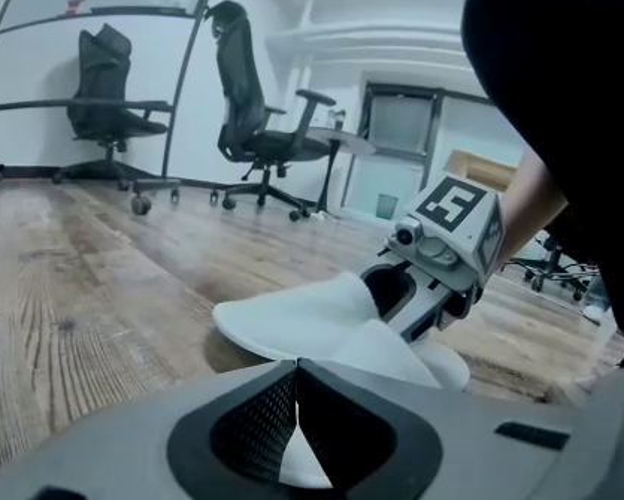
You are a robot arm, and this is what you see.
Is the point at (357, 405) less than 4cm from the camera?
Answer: nope
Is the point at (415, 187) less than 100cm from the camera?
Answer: nope
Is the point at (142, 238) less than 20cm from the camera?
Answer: nope
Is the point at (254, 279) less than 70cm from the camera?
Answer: yep
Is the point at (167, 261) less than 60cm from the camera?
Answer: yep
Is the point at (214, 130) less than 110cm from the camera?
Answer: nope
